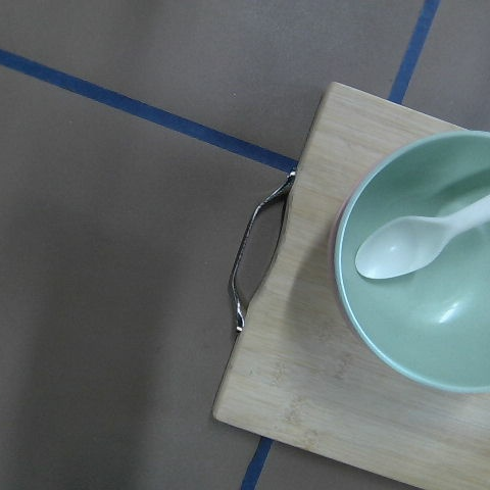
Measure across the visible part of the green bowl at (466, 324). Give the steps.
Real size: about 13.2 cm
Opposite edges: (443, 134), (443, 389)
Size in the image = 389 - 134 = 255 px
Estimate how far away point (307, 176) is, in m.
0.311
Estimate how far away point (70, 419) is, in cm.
32.3
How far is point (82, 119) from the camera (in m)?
0.318
